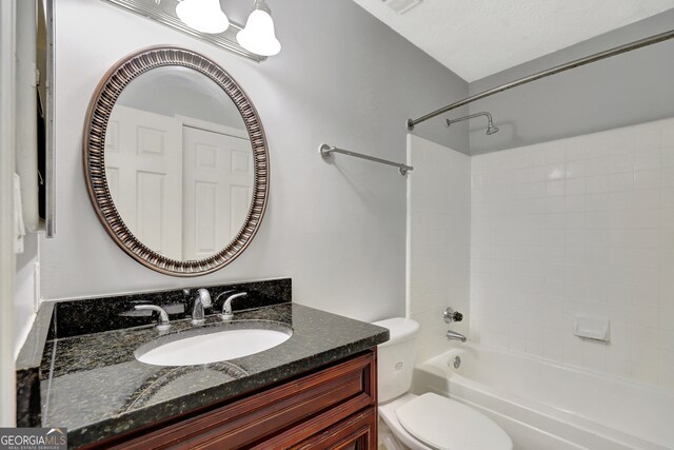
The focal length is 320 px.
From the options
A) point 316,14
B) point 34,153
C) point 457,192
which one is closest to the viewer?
point 34,153

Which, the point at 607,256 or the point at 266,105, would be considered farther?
the point at 607,256

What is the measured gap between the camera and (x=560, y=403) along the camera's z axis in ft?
6.44

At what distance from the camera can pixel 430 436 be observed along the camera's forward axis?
1.26 meters

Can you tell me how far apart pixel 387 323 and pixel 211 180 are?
3.73 feet

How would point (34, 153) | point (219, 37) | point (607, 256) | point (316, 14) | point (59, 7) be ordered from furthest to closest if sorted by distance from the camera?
point (607, 256) > point (316, 14) > point (219, 37) > point (59, 7) > point (34, 153)

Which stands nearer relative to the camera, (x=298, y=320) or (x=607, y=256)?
(x=298, y=320)

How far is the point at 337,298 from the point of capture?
1.60 m

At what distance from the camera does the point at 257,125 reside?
129 cm

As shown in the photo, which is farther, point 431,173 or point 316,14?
point 431,173

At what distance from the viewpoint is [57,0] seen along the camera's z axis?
2.95 ft

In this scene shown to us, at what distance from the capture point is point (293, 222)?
4.66ft

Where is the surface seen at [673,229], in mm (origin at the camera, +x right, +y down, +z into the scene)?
(1838, 23, 1749)

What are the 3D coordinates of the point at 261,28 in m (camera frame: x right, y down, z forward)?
(-0.27, -0.71, 1.17)

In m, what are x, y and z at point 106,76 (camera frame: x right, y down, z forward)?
(-0.69, -0.45, 0.96)

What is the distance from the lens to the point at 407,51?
6.64ft

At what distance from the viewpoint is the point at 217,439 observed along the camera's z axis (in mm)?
640

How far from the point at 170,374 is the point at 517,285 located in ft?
7.70

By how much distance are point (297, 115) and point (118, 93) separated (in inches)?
26.7

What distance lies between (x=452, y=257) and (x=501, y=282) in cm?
43

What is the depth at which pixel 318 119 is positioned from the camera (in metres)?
1.53

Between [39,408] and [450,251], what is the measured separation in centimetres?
226

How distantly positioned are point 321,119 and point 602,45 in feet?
6.23
